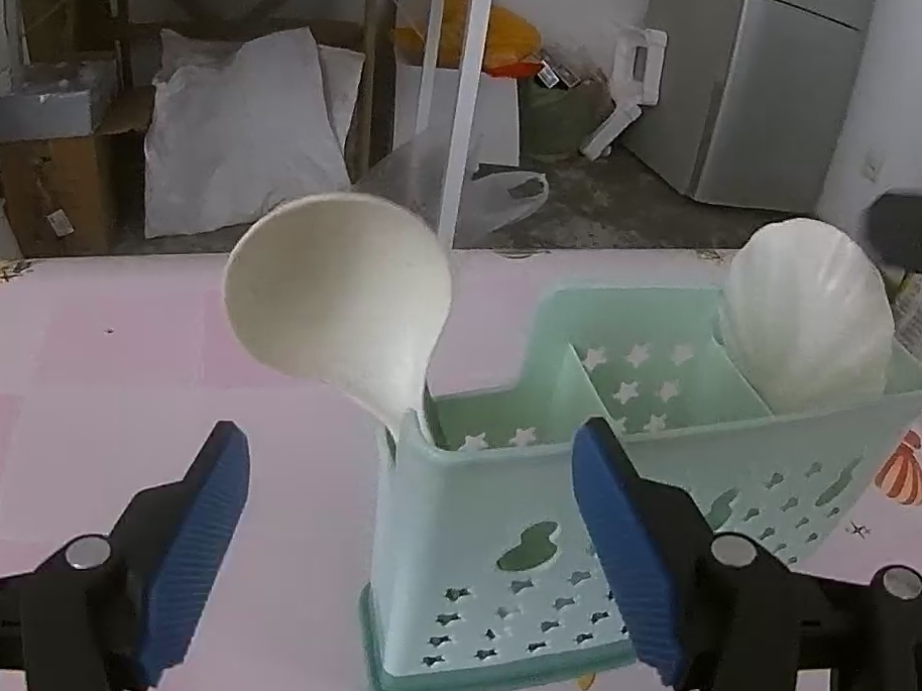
Operator: I'd like to know the distance between the white spoon located at (339,289) and the mint-green plastic slotted caddy located at (485,594). Answer in cm. Leave out the unit.
Robot: 9.0
Operator: need width of the white spoon
Answer in cm. Leave out the unit.
Robot: 5.3
